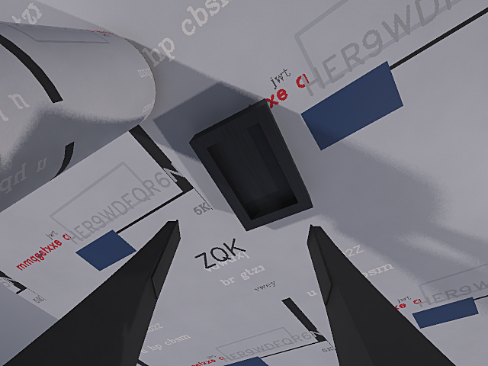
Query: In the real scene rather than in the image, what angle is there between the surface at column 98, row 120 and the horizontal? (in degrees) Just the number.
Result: 90
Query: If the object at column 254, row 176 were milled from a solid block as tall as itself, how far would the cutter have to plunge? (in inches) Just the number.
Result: 0.3
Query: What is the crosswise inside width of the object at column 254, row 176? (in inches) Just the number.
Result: 1.4
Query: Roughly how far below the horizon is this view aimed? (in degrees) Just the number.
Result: 60
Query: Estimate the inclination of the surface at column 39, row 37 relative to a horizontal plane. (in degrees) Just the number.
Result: 90
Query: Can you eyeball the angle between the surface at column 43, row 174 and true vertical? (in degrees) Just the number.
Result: 0
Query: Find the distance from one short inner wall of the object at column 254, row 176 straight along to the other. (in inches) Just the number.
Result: 2.4
